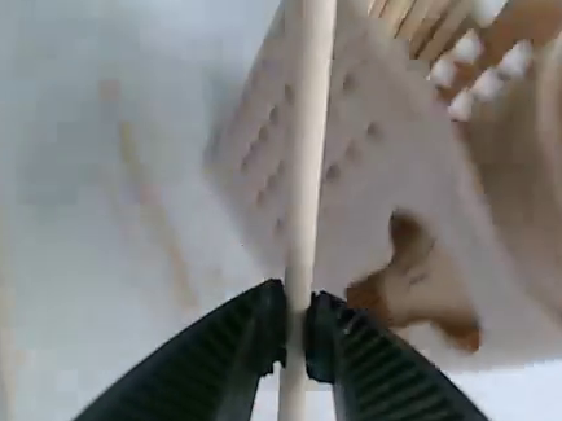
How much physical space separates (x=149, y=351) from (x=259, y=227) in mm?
71

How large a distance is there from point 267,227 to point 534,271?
13.8 cm

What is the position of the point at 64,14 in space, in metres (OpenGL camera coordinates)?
(-0.098, 0.089, -0.273)

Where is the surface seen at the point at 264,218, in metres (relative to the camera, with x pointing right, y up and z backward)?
(-0.007, -0.003, -0.260)

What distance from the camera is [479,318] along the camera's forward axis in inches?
6.70

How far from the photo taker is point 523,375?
0.310m

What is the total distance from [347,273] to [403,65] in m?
0.089

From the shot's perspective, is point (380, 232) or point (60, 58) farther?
point (60, 58)

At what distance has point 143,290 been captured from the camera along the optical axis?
258 millimetres

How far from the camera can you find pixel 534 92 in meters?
0.130

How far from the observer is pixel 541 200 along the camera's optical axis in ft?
0.425

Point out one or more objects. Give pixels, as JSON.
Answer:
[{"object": "held chopstick", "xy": [314, 88]}]

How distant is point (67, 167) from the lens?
0.259 m

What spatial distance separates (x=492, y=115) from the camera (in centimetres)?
14.5

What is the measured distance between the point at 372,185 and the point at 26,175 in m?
0.152

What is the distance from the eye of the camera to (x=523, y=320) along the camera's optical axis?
0.154 m

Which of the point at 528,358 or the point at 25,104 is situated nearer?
the point at 528,358
